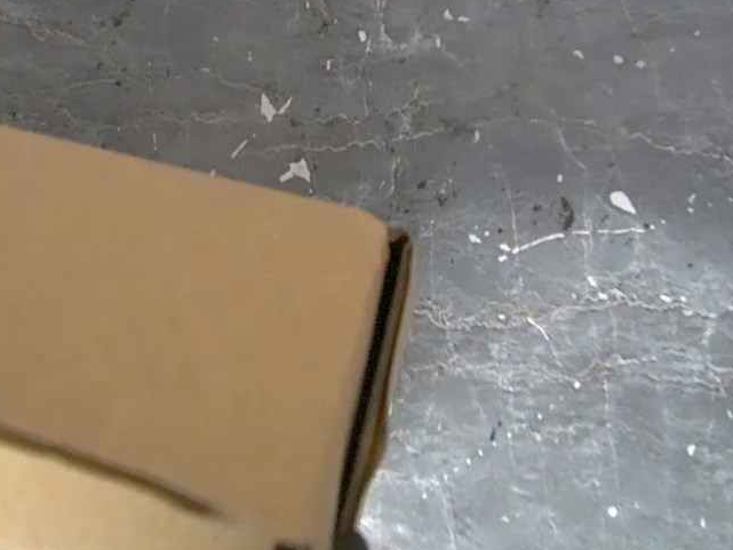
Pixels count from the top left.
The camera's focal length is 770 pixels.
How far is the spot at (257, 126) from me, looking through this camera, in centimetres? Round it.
Estimated at 27 cm.
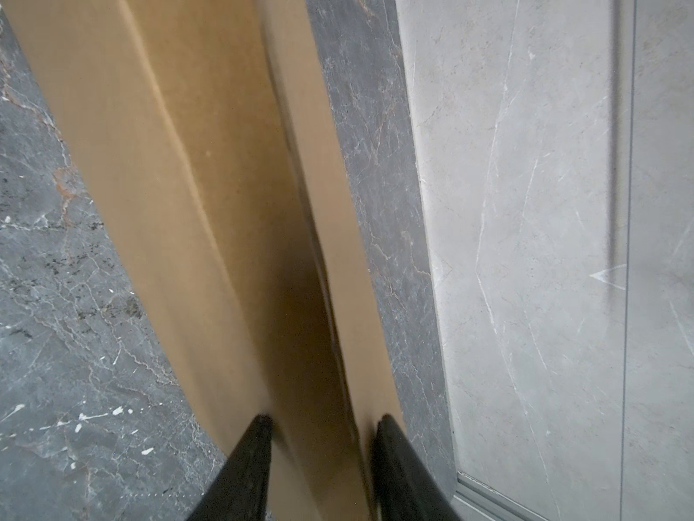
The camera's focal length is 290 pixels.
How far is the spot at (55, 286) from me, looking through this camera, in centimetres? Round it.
Estimated at 16 cm.
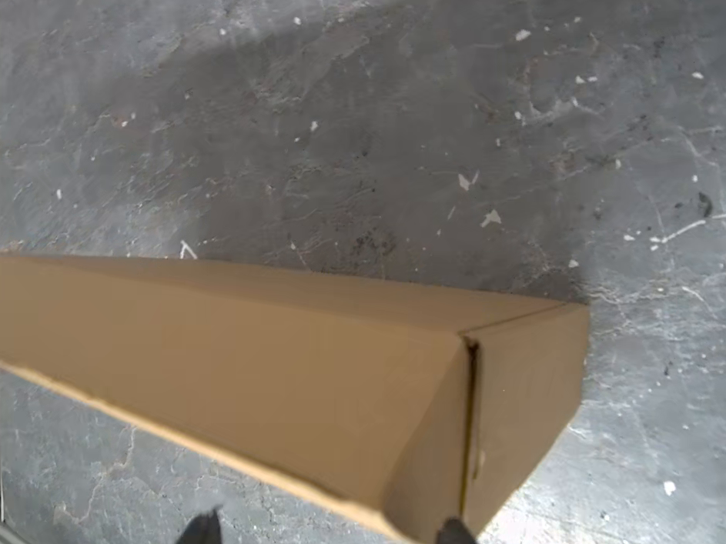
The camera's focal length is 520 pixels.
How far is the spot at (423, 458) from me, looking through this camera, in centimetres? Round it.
Estimated at 11 cm.
